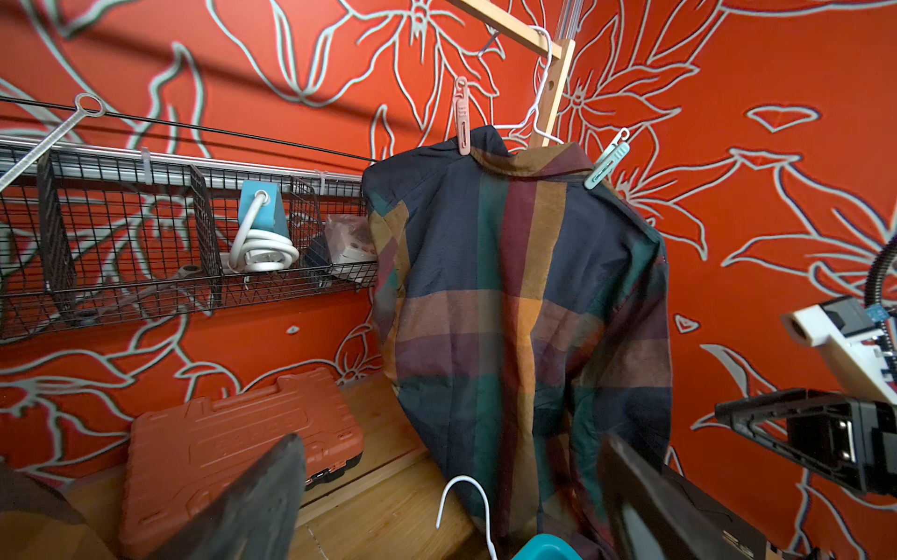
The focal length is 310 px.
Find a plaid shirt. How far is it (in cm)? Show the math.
Location: (524, 290)
Opposite edges: (381, 353), (669, 329)
Size in the image = sqrt((669 - 381)**2 + (353 - 329)**2) = 289 px
True size ~ 34.2 cm
Distance = focal length * true size / size in the image = 310 * 34.2 / 289 = 36.7 cm
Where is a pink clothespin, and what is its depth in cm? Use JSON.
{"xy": [462, 117], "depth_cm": 34.0}
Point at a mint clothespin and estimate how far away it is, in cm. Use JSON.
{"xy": [606, 161], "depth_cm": 36.2}
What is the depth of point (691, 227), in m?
0.62
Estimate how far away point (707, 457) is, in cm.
62.8
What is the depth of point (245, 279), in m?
0.36
